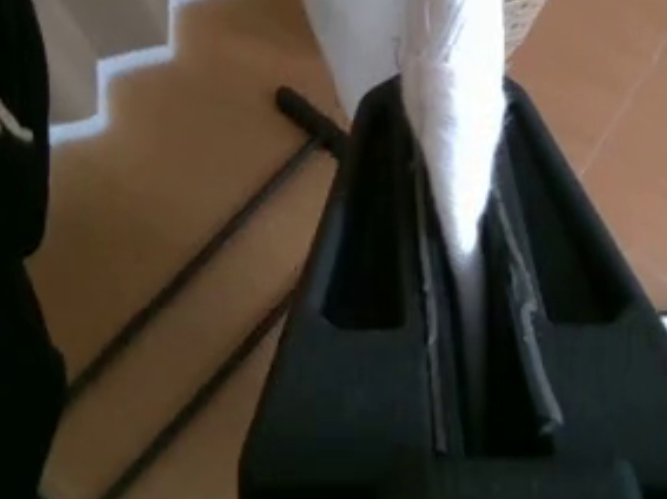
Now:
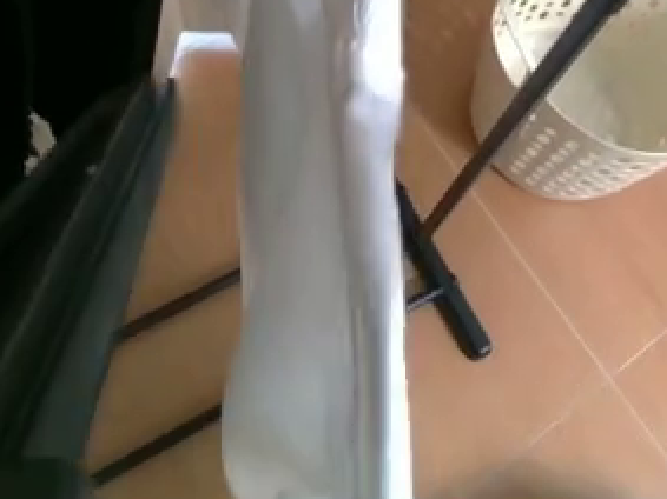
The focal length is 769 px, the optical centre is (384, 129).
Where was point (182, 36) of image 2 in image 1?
[99, 67]
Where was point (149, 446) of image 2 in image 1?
[197, 407]
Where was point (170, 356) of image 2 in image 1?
[188, 330]
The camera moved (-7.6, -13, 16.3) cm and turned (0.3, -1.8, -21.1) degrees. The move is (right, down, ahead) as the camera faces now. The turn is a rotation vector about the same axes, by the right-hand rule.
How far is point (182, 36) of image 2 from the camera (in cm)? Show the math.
Match in image 1: (99, 67)
Lens distortion: small
With the camera's turn undone = (99, 67) rotated by (-0.3, 1.8, 21.1) degrees = (166, -21)
Shift in y = -21 - 36 = -57 px
Pixels from centre = -21 - 129 = -150 px
Depth = (focal length * move down - pixels from centre * move ahead) / shift = (769 * (-13) - (-150) * 16.3) / (-57) = (-9997 - (-2445)) / (-57) = -7552 / (-57) = 132.5 cm
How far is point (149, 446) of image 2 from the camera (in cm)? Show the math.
Match in image 1: (197, 407)
Lens distortion: small
With the camera's turn undone = (197, 407) rotated by (-0.3, 1.8, 21.1) degrees = (134, 328)
Shift in y = 328 - 446 = -118 px
Pixels from centre = 328 - 129 = 199 px
Depth = (focal length * move down - pixels from centre * move ahead) / shift = (769 * (-13) - 199 * 16.3) / (-118) = (-9997 - 3243.7) / (-118) = -13240.7 / (-118) = 112.2 cm
